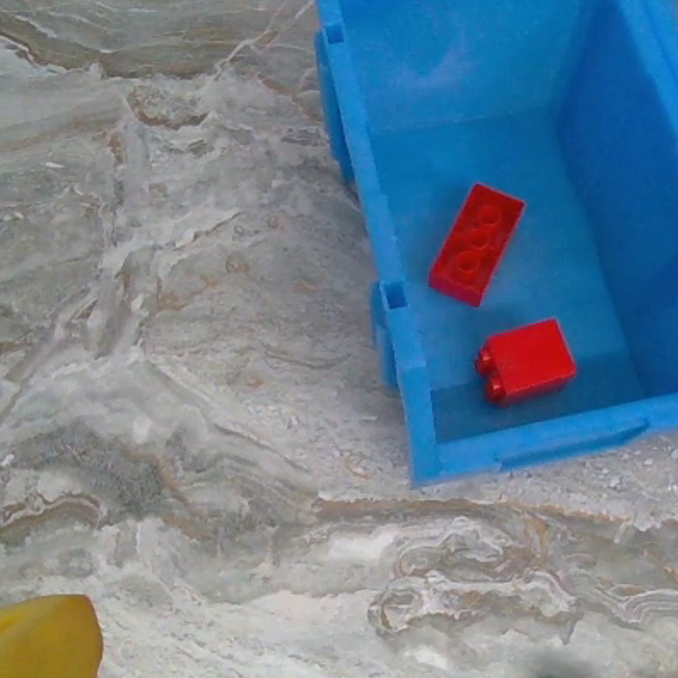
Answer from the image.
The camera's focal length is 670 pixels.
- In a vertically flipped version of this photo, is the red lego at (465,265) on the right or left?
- right
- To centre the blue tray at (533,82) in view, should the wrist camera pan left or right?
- right
